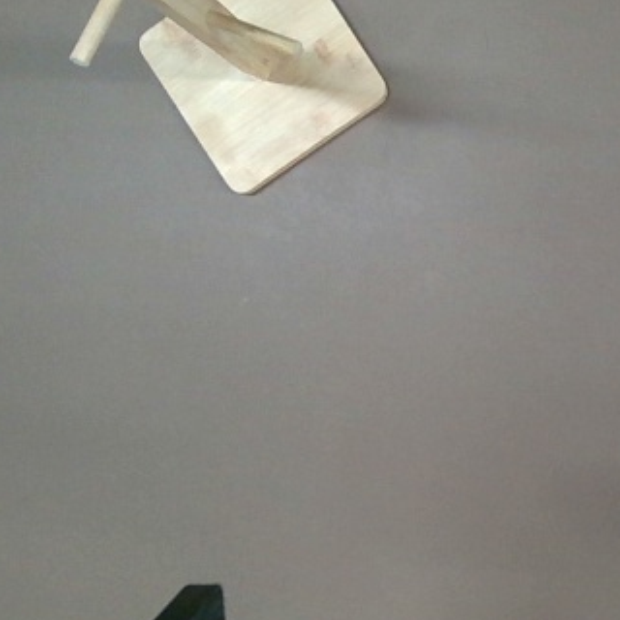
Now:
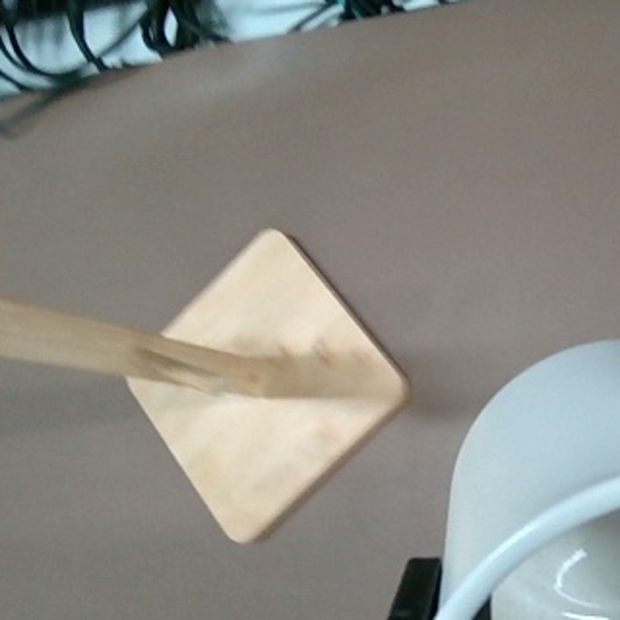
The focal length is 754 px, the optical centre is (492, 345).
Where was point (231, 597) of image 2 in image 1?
[226, 234]
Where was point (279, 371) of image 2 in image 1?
[282, 60]
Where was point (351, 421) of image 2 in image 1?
[341, 111]
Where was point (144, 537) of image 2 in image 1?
[149, 180]
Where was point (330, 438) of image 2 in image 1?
[321, 122]
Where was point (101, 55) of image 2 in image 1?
out of view
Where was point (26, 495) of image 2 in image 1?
[32, 131]
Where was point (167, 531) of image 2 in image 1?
[171, 178]
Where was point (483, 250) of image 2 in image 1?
out of view
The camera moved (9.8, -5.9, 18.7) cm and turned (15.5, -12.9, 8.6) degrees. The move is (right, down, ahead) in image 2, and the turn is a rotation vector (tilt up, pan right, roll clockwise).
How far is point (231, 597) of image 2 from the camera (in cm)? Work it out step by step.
Match in image 1: (226, 234)
Lens distortion: small
Corrected for the turn = (226, 234) rotated by (-15.5, 12.9, -8.6) degrees = (408, 467)
Shift in x = 408 − 231 = 177 px
Pixels from centre = 408 − 492 = -84 px
Depth = (focal length × move right − pixels from centre × move ahead) ÷ shift = (754 × 9.8 − (-84) × 18.7) ÷ 177 = (7389.2 − (-1570.8)) ÷ 177 = 8960 ÷ 177 = 50.6 cm
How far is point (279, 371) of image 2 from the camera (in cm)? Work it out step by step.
Match in image 1: (282, 60)
Lens distortion: small
Corrected for the turn = (282, 60) rotated by (-15.5, 12.9, -8.6) degrees = (442, 301)
Shift in x = 442 − 279 = 163 px
Pixels from centre = 442 − 492 = -50 px
Depth = (focal length × move right − pixels from centre × move ahead) ÷ shift = (754 × 9.8 − (-50) × 18.7) ÷ 163 = (7389.2 − (-935)) ÷ 163 = 8324.2 ÷ 163 = 51.1 cm
